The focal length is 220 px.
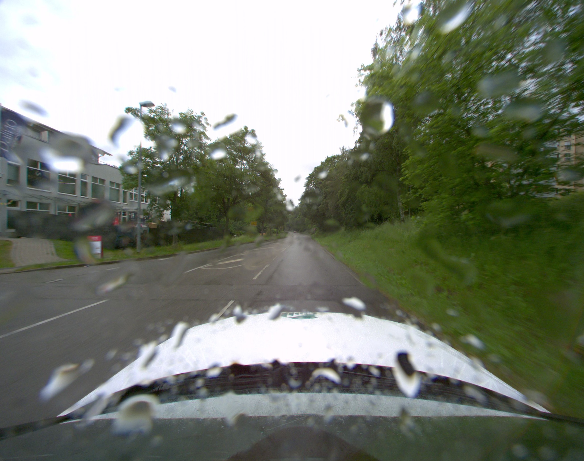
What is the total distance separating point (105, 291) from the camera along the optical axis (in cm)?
557

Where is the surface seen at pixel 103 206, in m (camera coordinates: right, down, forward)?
(-23.30, -2.76, 26.46)

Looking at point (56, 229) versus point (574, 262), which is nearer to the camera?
point (574, 262)

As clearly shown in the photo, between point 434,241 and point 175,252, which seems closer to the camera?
point 434,241

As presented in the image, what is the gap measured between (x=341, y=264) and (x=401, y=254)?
2969 millimetres

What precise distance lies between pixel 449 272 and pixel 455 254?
3.97 feet

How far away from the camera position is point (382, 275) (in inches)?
300

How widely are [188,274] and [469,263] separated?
8.91m

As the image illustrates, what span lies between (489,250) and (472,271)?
110cm

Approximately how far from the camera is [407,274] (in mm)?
7288

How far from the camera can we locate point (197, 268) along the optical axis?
869cm

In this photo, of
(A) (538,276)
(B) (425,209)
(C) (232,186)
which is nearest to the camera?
(A) (538,276)

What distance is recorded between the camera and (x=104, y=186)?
86.8 feet

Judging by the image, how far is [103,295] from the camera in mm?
5166

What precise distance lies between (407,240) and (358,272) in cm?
526

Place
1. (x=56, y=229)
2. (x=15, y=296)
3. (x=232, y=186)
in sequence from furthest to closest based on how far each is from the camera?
(x=232, y=186), (x=56, y=229), (x=15, y=296)

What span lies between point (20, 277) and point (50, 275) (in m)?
0.74

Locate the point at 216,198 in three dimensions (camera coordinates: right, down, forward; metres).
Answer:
(-8.43, -3.19, 23.03)

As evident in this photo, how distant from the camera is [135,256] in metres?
11.5

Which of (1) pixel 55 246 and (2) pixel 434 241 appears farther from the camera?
(1) pixel 55 246

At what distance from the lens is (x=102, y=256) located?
442 inches

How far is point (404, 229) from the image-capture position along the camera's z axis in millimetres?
13259

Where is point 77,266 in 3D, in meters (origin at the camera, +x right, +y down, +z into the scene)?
(-9.24, 1.54, 9.24)
